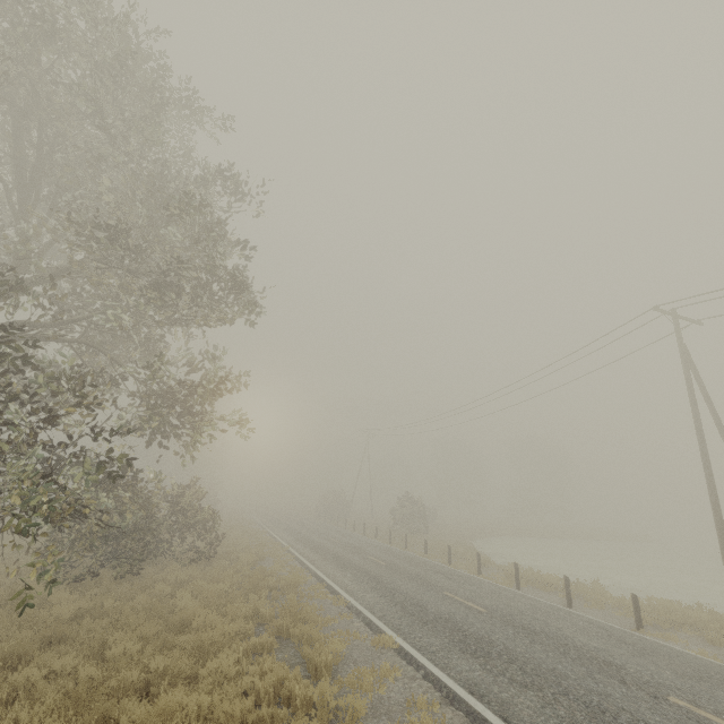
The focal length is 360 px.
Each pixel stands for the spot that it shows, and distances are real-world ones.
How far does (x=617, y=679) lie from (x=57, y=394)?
13134 millimetres

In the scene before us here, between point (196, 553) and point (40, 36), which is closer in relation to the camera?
point (40, 36)

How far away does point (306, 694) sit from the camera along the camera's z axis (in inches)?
246

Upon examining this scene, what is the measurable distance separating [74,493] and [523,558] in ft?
95.2

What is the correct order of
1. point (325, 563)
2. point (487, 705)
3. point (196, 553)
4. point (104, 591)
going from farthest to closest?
point (325, 563) → point (196, 553) → point (104, 591) → point (487, 705)

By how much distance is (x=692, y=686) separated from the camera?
7.33 metres

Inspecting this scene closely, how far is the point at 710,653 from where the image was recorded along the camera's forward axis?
32.4 feet

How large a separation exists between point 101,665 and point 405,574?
39.2 ft

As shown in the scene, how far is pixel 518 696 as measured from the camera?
666 cm

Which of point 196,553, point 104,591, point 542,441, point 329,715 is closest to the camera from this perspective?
point 329,715

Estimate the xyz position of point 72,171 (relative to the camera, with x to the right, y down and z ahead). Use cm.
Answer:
(-924, -609, 1157)

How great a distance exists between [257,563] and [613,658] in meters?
14.1

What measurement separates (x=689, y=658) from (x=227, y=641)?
11.1 meters

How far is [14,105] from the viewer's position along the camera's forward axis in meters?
10.8

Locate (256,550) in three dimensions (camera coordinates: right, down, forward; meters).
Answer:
(-5.46, 9.72, 18.69)

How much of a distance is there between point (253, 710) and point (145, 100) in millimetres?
15397

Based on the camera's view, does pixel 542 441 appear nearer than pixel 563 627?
No

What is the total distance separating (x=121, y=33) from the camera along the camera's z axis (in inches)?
378

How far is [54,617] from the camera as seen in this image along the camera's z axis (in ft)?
29.5

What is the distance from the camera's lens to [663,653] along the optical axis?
9070mm
